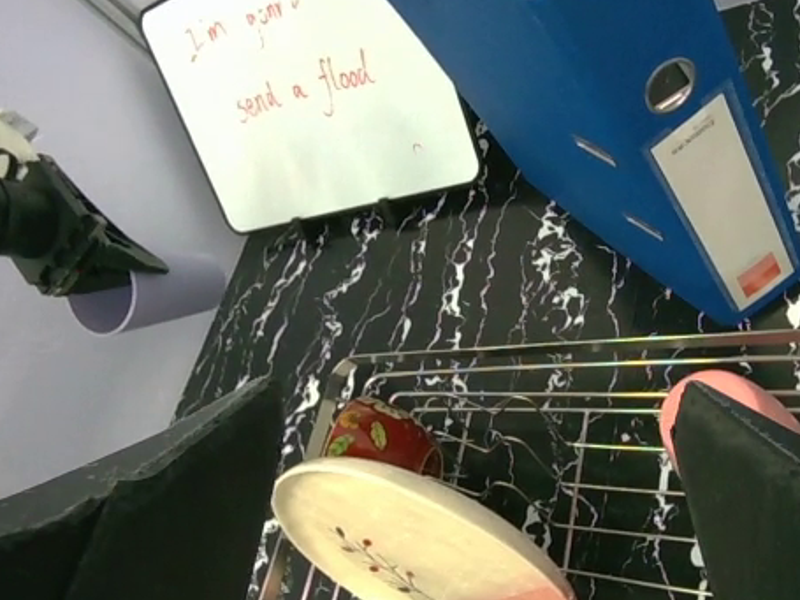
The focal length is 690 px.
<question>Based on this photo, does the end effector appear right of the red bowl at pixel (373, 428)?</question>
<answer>Yes.</answer>
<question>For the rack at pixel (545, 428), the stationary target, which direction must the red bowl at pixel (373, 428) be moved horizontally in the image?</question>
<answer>Right.</answer>
